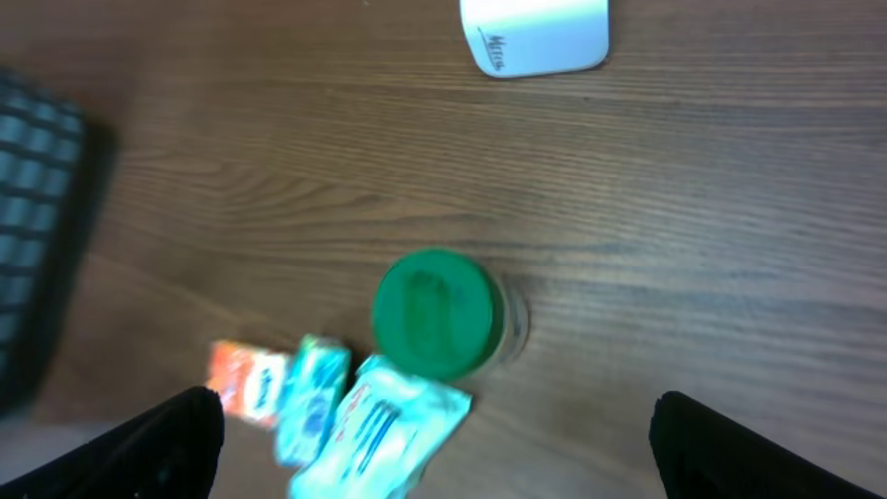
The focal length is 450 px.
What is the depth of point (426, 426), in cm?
27.4
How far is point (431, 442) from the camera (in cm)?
27.2
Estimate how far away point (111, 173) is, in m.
0.49
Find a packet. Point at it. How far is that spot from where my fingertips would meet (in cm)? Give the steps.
Where the fingertips would meet: pixel (438, 413), depth: about 9.5 cm
Packet: pixel (402, 410), depth: about 28.0 cm
Ahead = object depth - fingertip depth = 28.0 - 9.5 = 18.5 cm
Right of the fingertips: about -2.3 cm
Down from the fingertips: about 6.7 cm
Total distance = sqrt(ahead^2 + right^2 + down^2) = sqrt(18.5^2 + (-2.3)^2 + 6.7^2) = 19.8 cm
